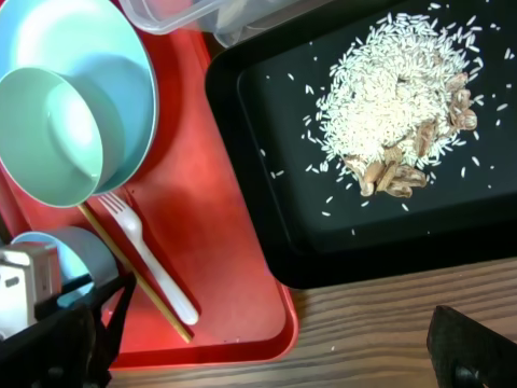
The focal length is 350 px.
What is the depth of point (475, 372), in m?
0.07
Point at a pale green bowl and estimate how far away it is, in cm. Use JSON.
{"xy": [44, 134], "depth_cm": 34.0}
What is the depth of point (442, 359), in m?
0.09
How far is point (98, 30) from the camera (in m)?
0.29
